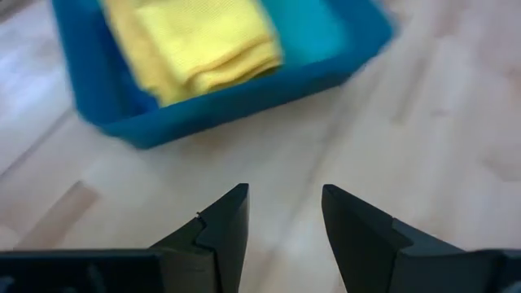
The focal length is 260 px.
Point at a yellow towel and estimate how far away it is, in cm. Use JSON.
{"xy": [214, 40], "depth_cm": 18.5}
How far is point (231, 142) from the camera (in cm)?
23.7
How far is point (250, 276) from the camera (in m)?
0.20
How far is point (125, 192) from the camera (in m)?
0.21
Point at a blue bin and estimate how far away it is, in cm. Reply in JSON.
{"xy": [131, 119], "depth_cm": 16.6}
